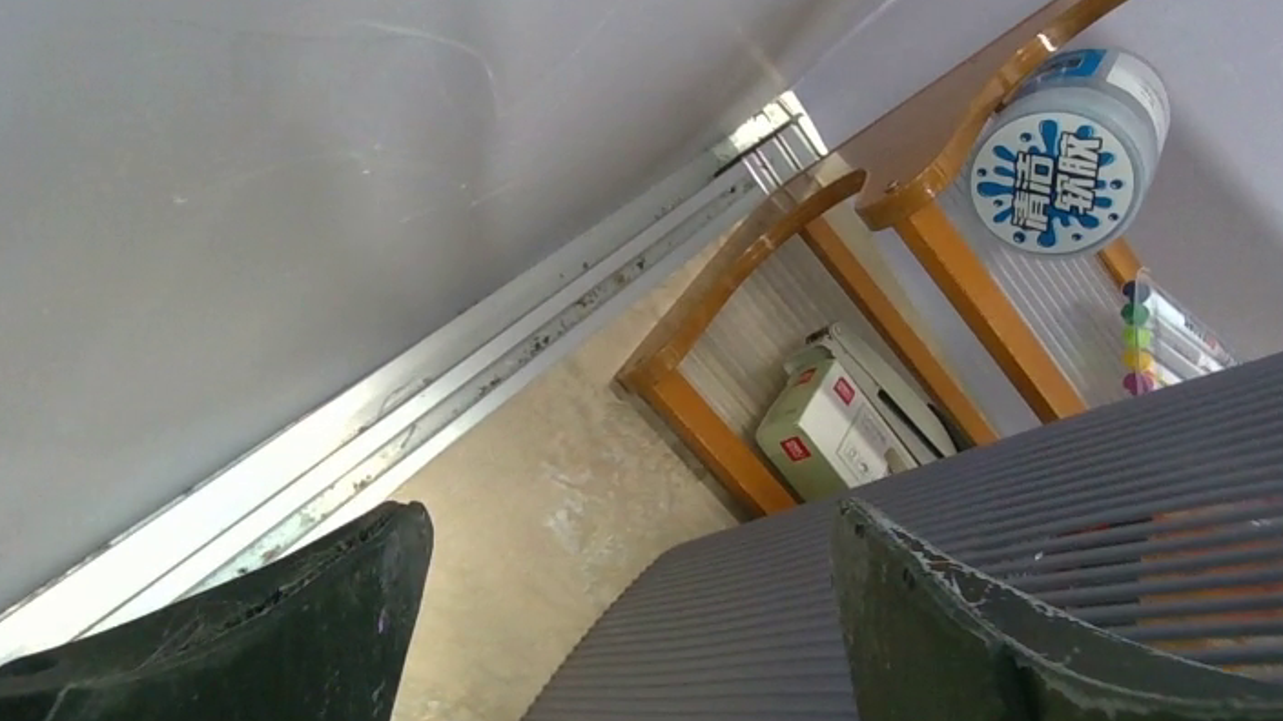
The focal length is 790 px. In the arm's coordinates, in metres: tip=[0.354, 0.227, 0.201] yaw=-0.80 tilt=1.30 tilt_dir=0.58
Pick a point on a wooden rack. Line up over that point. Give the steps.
Wooden rack: at (964, 301)
Spot straight below the gripper: (349, 613)
Error right in the picture ≈ 0.166 m
Error up in the picture ≈ 0.111 m
Picture right, in the arm's axes = (cos(yaw), sin(yaw)) = (cos(-0.80), sin(-0.80)) = (0.697, -0.717)
Picture up, in the arm's axes = (-sin(yaw), cos(yaw)) = (0.717, 0.697)
Move = error right × picture right + error up × picture up = 0.166 × (0.697, -0.717) + 0.111 × (0.717, 0.697) = (0.195, -0.042) m
Goal = tip + move = (0.354, 0.227) + (0.195, -0.042) = (0.549, 0.185) m
Length of the move = √(0.195² + (-0.042)²) = 0.199 m
Lined up already (within 0.02 m)? 0.199 ≥ 0.02, so no
